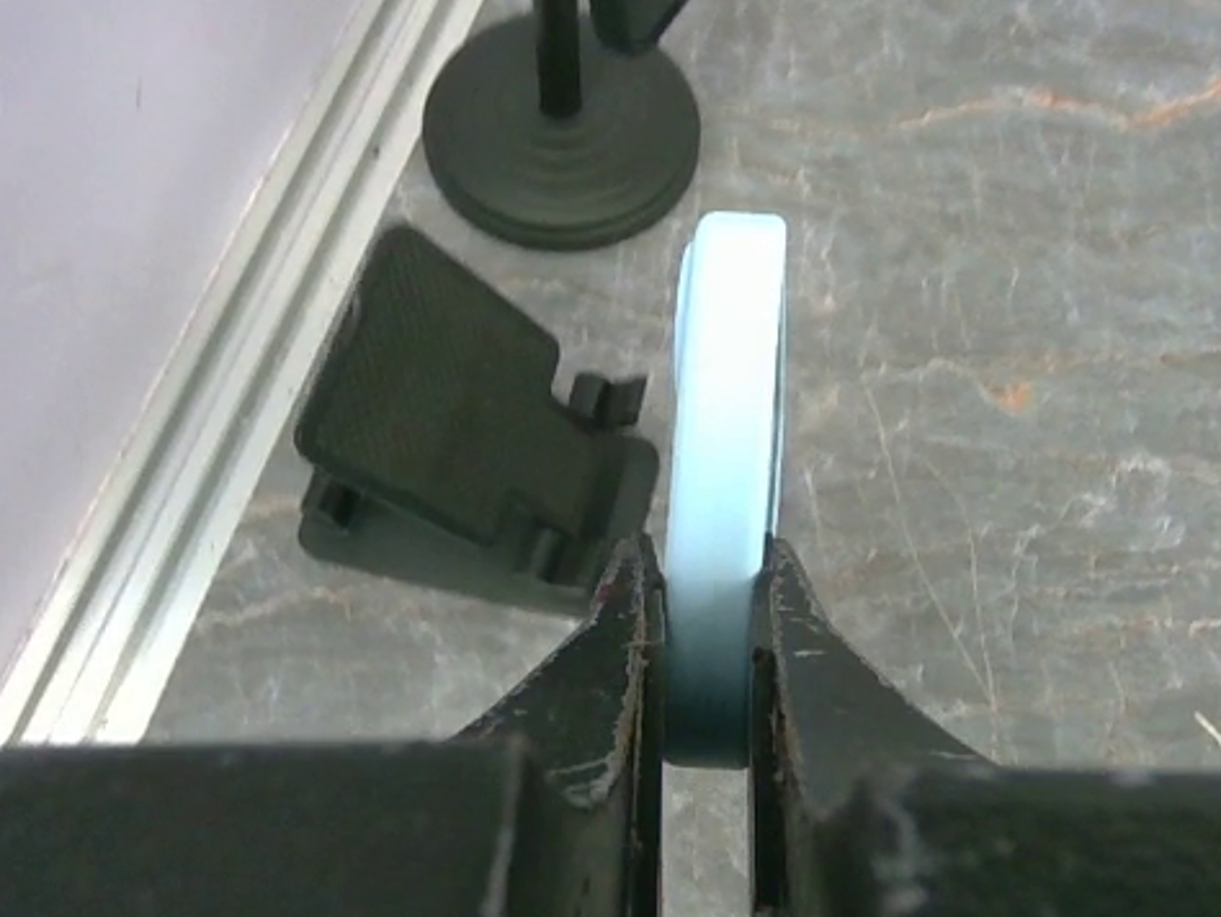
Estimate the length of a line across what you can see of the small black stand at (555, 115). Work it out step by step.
Physical size ≈ 11.0 cm
Endpoints: (462, 46), (673, 203)
Size in the image = √((673 − 462)² + (203 − 46)²) = 263 px
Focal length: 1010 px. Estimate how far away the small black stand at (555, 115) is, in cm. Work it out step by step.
Distance = focal length × physical size / size in the image = 1010 × 11.0 / 263 = 42.2 cm
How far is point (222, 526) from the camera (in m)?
0.351
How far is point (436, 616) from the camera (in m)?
0.346
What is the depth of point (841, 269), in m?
0.410
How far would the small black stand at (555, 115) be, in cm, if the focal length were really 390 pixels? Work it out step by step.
Distance = focal length × physical size / size in the image = 390 × 11.0 / 263 = 16.3 cm
